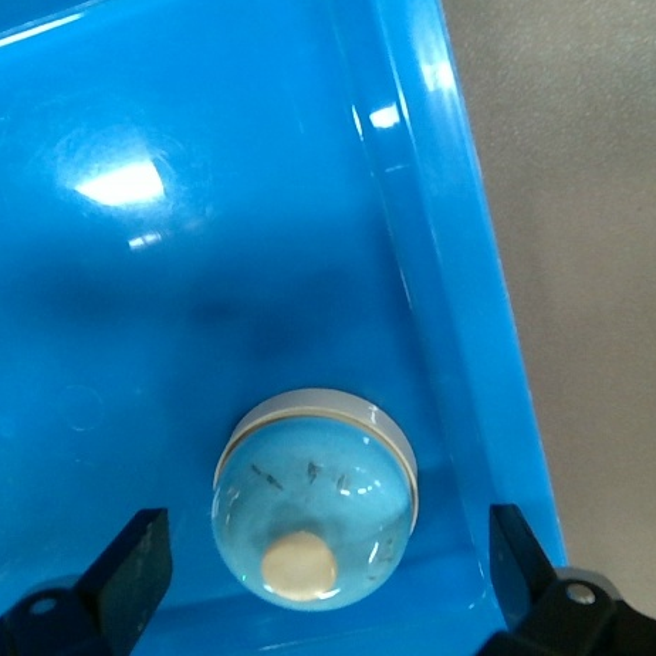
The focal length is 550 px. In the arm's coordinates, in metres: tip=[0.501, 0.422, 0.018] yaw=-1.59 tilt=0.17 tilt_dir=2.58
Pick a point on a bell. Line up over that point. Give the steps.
Bell: pixel (313, 500)
Going straight down, the gripper lands at: (329, 517)
Offset right in the image ≈ -0.001 m
Offset up in the image ≈ 0.017 m
Image right, in the arm's axes = (cos(yaw), sin(yaw)) = (cos(-1.59), sin(-1.59)) = (-0.019, -1.000)
Image up, in the arm's axes = (-sin(yaw), cos(yaw)) = (1.000, -0.019)
Move = offset right * image right + offset up * image up = -0.001 * (-0.019, -1.000) + 0.017 * (1.000, -0.019) = (0.017, 0.001) m
Target = tip + move = (0.501, 0.422) + (0.017, 0.001) = (0.518, 0.423) m
Length of the move = sqrt(0.017^2 + 0.001^2) = 0.017 m
Already lined up (within 0.02 m)? 0.017 < 0.02, so yes
